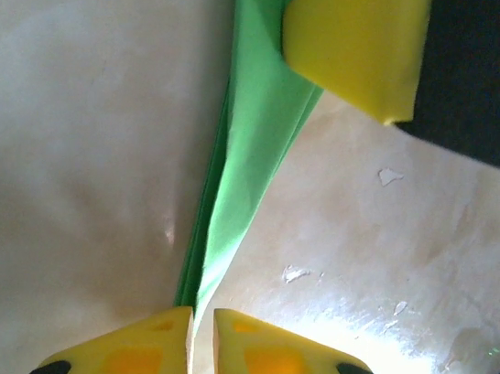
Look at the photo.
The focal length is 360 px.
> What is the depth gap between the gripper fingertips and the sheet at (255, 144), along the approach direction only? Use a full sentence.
Only counting the approach direction, the sheet at (255, 144) is forward of the fingertip plane by 2.1cm.
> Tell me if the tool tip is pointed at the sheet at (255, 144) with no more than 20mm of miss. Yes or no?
no
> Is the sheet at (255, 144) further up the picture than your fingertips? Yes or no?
Yes.
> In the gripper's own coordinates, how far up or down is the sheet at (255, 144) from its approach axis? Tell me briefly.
Shift 4.2cm up.
